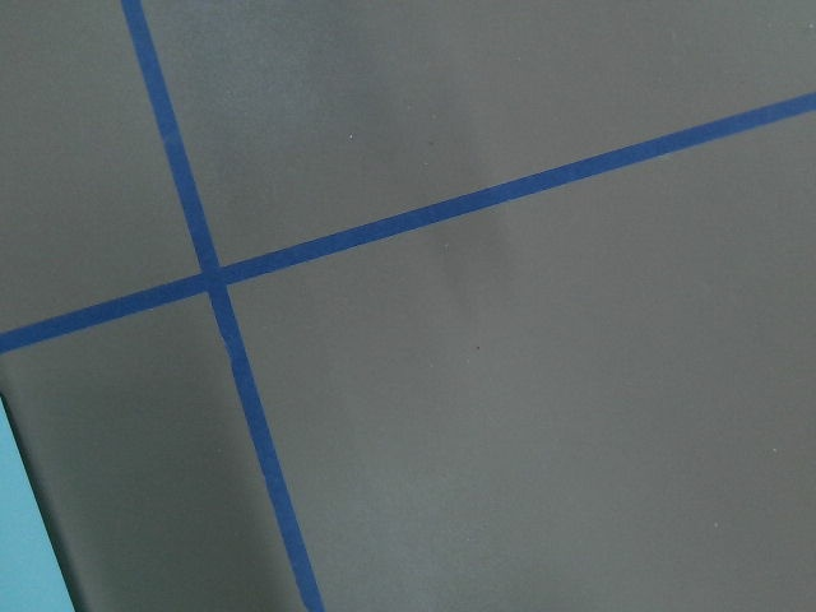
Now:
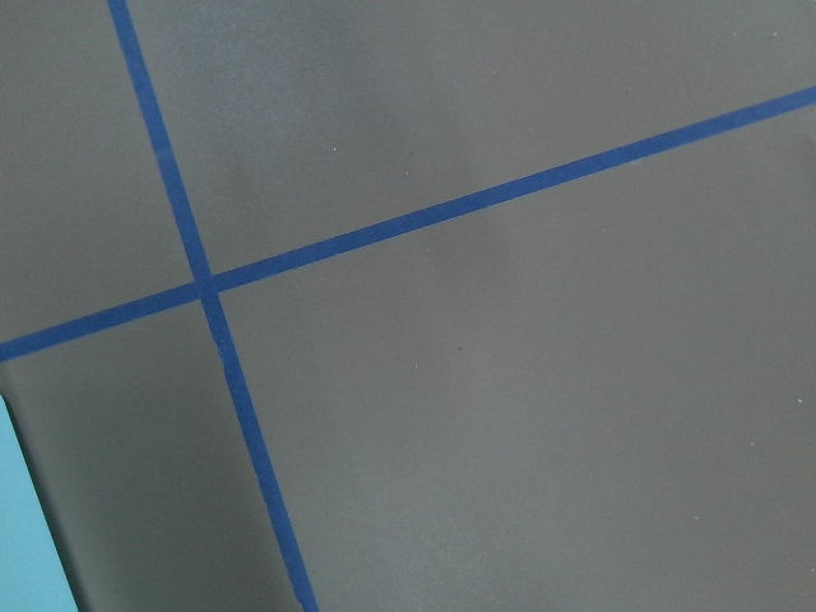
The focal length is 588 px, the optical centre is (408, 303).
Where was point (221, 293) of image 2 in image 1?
[230, 286]
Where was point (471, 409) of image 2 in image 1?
[487, 411]
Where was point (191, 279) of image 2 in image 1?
[199, 271]
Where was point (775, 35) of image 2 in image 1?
[812, 26]
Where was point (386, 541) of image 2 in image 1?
[397, 545]
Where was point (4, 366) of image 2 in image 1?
[1, 359]
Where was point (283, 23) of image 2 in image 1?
[298, 2]
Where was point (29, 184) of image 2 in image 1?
[29, 167]
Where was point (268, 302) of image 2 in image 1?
[278, 296]
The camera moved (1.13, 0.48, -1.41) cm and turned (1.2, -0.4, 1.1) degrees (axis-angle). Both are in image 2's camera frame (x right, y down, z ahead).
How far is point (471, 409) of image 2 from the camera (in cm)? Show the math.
In image 1: (487, 411)
Lens distortion: small
Without the rotation = (487, 411) rotated by (-1.2, 0.4, -1.1) degrees = (494, 422)
Shift in x = 494 - 471 = 23 px
Pixels from centre = 494 - 408 = 86 px
Depth = (focal length × move right - pixels from centre × move ahead) / shift = (588 × 1.13 - 86 × (-1.41)) / 23 = (664.44 - (-121.26)) / 23 = 785.7 / 23 = 34.2 cm
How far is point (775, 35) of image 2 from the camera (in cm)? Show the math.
In image 1: (812, 26)
Lens distortion: small
Without the rotation = (812, 26) rotated by (-1.2, 0.4, -1.1) degrees = (809, 32)
Shift in x = 809 - 775 = 34 px
Pixels from centre = 809 - 408 = 401 px
Depth = (focal length × move right - pixels from centre × move ahead) / shift = (588 × 1.13 - 401 × (-1.41)) / 34 = (664.44 - (-565.41)) / 34 = 1229.85 / 34 = 36.2 cm
